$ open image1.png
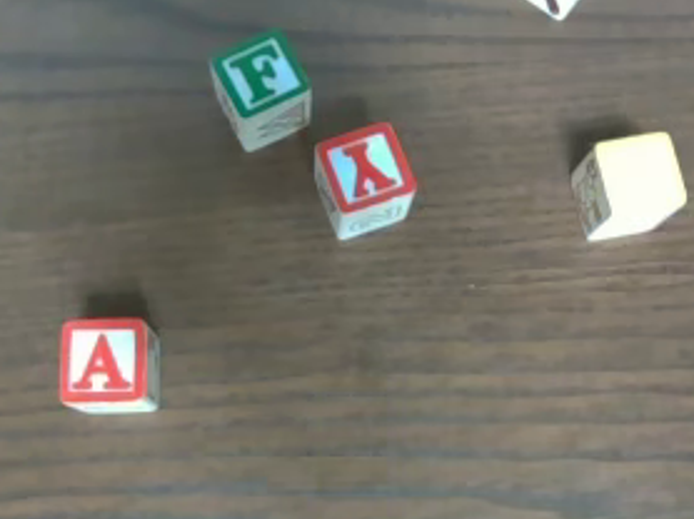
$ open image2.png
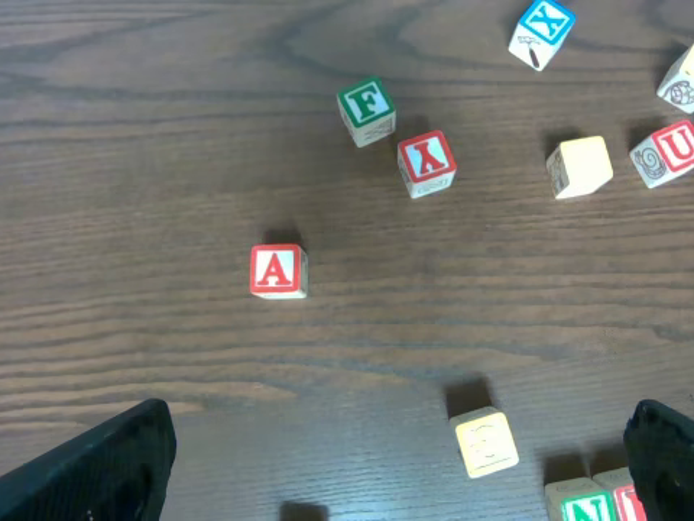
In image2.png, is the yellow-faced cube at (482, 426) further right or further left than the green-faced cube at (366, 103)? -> right
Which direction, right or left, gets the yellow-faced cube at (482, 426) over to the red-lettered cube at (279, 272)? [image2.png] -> left
